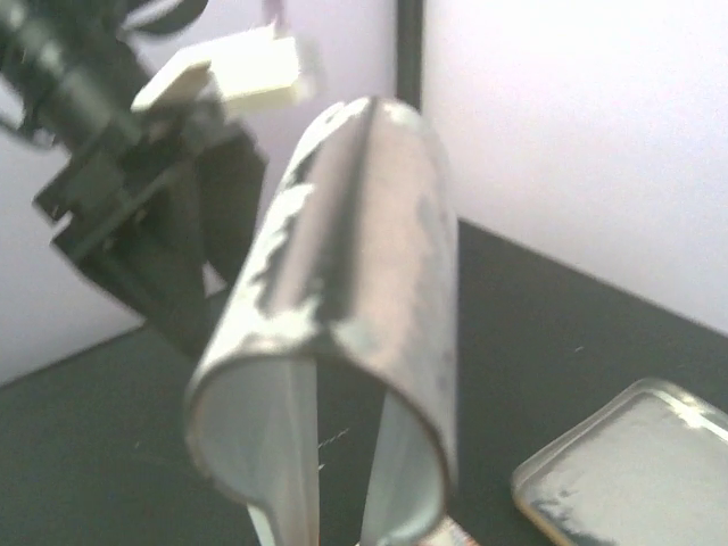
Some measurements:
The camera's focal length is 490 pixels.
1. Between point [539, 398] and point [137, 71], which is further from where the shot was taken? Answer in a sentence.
That's point [539, 398].
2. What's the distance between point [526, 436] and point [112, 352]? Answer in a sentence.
The distance is about 42.3 centimetres.
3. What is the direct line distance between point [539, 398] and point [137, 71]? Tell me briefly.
~40.5 centimetres
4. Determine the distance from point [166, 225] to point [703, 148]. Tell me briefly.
Straight line: 50.2 centimetres.
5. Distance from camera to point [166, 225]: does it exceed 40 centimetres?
No.
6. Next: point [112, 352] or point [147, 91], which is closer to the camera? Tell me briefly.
Point [147, 91], I think.
